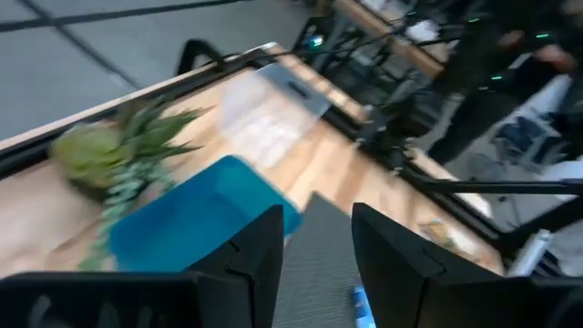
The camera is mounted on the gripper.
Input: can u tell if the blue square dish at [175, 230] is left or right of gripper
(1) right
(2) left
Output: 2
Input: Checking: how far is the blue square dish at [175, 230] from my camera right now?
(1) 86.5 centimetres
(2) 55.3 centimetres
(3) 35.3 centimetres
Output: 3
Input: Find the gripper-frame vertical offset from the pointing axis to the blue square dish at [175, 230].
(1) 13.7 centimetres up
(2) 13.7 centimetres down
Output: 2
